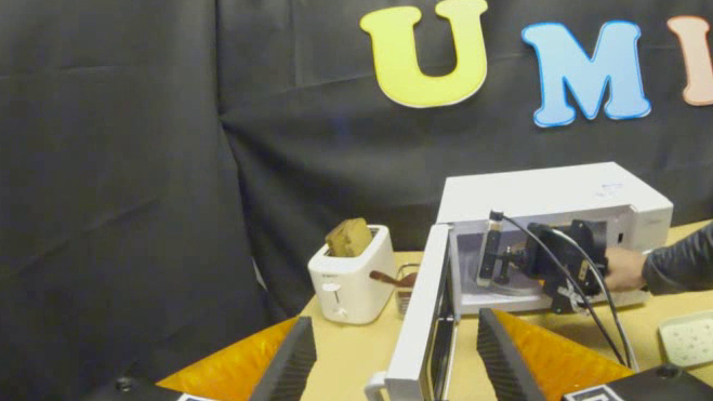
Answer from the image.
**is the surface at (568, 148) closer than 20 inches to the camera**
Nope

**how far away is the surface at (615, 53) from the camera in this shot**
26.0 inches

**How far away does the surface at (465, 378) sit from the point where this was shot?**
20.5 inches

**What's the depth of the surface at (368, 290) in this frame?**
27.7 inches

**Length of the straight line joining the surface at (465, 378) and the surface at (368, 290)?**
11.4 inches

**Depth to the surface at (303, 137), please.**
39.1 inches

